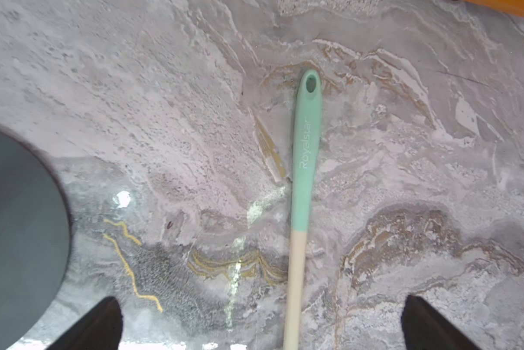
**How far in front of the tool tip does the cream silicone spatula at (306, 110) sit along the approach axis, ignoring sideways offset? Don't use digits.**
Fifteen centimetres

**what in-plane offset gets the end effector aligned with the cream silicone spatula at (306, 110) in the wrist cam view
Don't use digits.**
Right three centimetres; up one centimetre

